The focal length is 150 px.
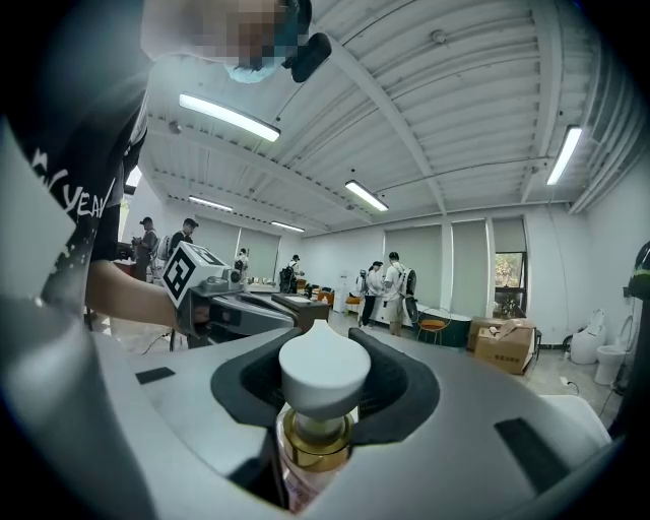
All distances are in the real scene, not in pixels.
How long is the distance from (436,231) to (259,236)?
5318 millimetres

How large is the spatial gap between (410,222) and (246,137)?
4.056 meters

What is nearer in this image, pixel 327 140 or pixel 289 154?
pixel 327 140

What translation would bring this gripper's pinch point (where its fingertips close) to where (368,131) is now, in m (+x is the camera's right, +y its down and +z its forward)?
(0.539, -1.671, 1.494)

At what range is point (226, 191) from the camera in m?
3.494

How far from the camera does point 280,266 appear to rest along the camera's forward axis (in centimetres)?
521.7

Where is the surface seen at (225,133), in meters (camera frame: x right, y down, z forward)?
(-1.489, -1.841, 1.650)

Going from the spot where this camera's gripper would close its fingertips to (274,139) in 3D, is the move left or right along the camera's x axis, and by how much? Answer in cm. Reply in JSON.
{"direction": "left", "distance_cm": 60.8}

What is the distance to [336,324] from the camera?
140.71 inches

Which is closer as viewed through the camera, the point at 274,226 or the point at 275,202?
the point at 275,202

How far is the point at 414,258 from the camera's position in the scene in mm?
3619

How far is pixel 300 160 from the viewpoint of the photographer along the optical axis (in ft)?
7.554

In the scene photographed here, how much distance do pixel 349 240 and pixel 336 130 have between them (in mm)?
3612

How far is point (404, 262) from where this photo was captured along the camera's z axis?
3804 millimetres

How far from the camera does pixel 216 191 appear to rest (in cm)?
336.1

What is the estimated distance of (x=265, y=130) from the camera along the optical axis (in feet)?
4.460

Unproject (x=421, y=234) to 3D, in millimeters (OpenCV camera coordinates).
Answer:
(2453, -609, 3554)

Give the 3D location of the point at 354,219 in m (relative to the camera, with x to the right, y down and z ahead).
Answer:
(0.913, -1.222, 4.812)

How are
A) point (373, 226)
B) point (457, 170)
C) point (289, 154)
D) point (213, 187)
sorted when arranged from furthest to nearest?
1. point (373, 226)
2. point (213, 187)
3. point (289, 154)
4. point (457, 170)

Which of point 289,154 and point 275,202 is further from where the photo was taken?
point 275,202

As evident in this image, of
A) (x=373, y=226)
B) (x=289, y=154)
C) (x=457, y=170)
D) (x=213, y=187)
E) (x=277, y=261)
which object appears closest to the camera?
(x=457, y=170)

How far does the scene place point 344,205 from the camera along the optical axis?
11.657 feet

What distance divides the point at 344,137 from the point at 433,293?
3.669 meters

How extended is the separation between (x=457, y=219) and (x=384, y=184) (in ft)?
6.622

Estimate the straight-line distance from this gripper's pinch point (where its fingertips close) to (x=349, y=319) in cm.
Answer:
429.1

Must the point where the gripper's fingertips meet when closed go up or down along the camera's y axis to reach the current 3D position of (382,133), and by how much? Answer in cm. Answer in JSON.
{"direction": "up", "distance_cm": 165.4}

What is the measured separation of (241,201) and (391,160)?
3800 millimetres
